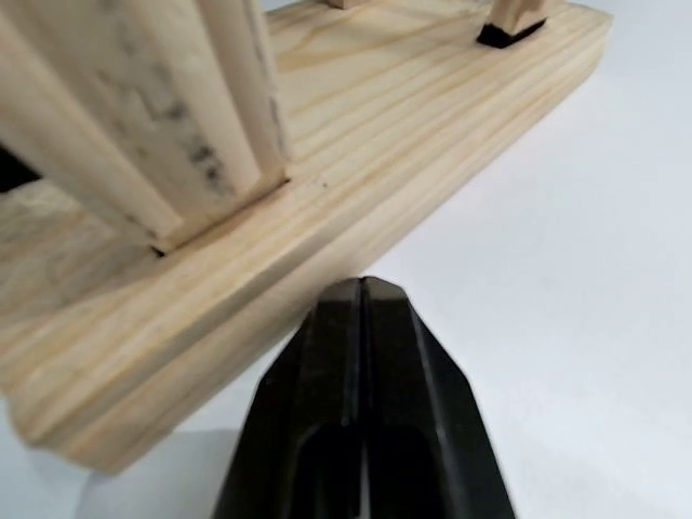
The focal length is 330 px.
Which one is less deep in the scene, the surface at [430, 278] or the surface at [155, 371]?
the surface at [155, 371]
Which has more distance from the camera: the surface at [180, 340] or the surface at [528, 371]?
the surface at [528, 371]
Camera-to-surface at [340, 177] range in centimeters? No need to be exact.
9 cm
distance camera the surface at [66, 257]
Measure in centimeters. No need to be exact.
8 cm
What's the depth of the surface at [80, 456] in this frame in centimeters? No need to be exact.
7 cm
Not the pixel distance, the real one: how far is the surface at [66, 257] from the surface at [340, 177] in centimeters? No need to be exact.
7 cm
